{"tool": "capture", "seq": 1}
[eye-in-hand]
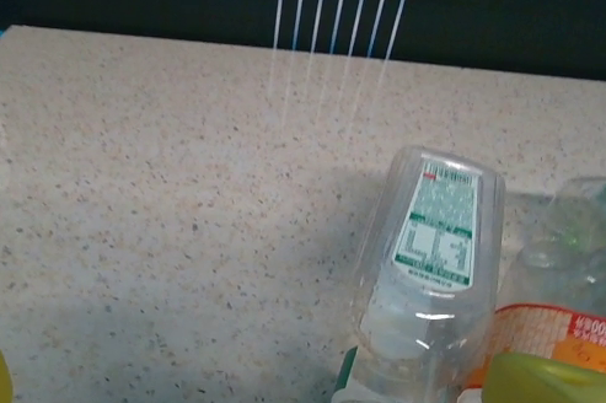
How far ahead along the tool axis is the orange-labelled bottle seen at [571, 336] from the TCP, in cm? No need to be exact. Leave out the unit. 7
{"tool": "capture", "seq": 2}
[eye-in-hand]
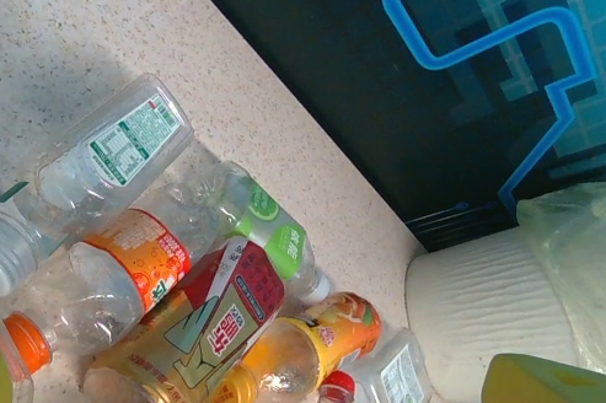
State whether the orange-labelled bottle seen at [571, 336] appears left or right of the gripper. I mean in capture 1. right
